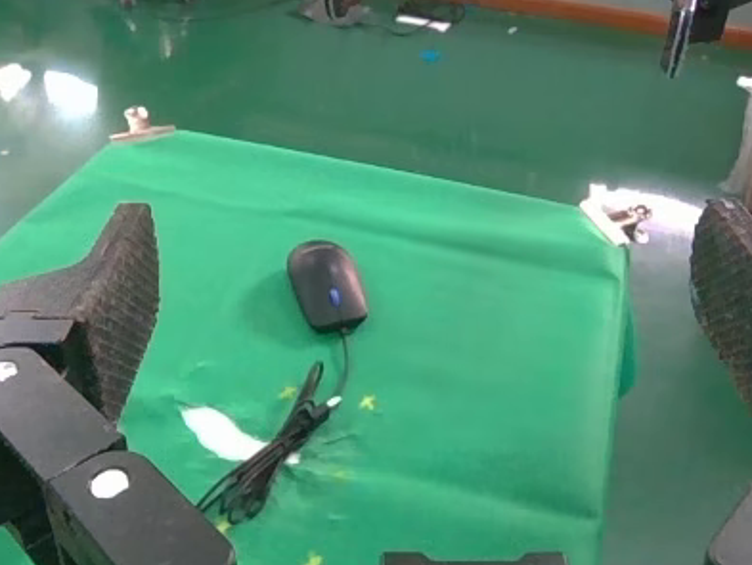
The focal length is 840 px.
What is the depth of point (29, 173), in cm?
216.9
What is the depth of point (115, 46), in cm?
282.7
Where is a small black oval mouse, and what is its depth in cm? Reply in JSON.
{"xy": [328, 284], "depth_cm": 72.5}
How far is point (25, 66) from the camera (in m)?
2.670
